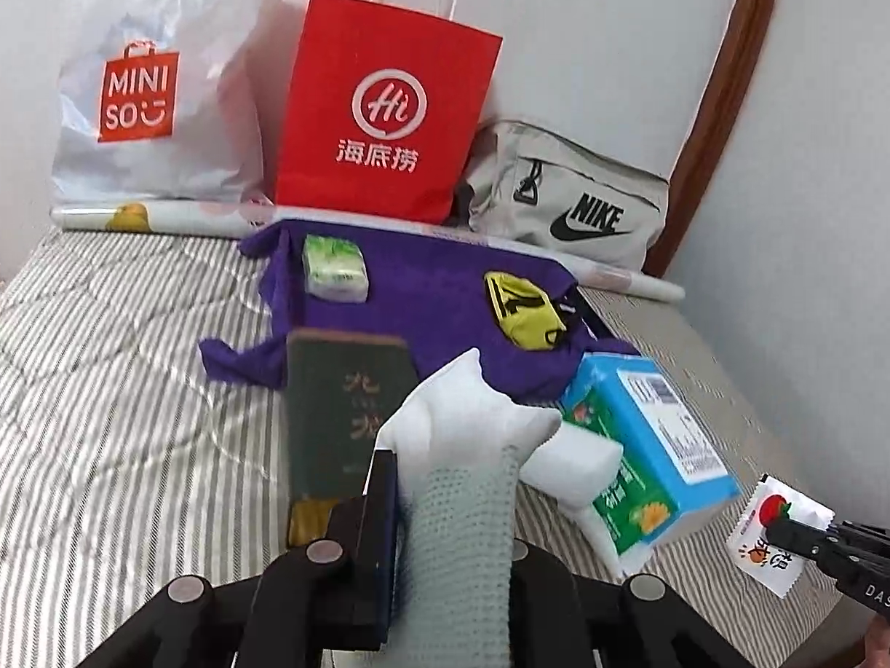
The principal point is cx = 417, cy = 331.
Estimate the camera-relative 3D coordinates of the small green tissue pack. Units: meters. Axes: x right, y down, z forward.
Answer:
[-0.071, -0.075, 0.400]
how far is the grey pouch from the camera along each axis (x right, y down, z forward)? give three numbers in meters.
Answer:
[0.207, -0.189, 0.555]
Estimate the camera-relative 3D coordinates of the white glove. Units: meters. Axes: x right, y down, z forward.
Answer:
[0.009, 0.035, 0.075]
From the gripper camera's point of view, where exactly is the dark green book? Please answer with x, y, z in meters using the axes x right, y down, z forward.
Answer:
[-0.034, 0.035, 0.222]
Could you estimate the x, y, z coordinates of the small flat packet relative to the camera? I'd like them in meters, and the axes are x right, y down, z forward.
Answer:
[0.218, 0.126, 0.197]
